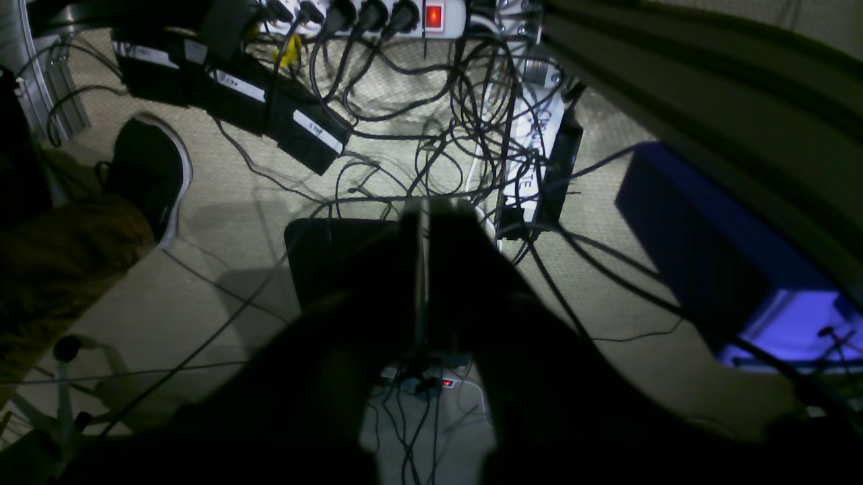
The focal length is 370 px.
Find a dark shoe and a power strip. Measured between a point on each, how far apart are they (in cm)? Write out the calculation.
Dark shoe: at (151, 166), depth ~ 73.2 cm
Power strip: at (433, 21), depth ~ 48.1 cm
Difference in the image plane ~ 58.7 cm
Depth difference = 73.2 - 48.1 = 25.1 cm
Distance = sqrt(difference in the image plane**2 + depth difference**2) = sqrt(58.7**2 + 25.1**2) = 63.8 cm
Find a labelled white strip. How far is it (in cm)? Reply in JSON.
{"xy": [301, 118], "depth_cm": 61.8}
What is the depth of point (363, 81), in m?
0.62
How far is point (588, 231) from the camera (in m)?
0.78
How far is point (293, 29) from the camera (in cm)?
51.0
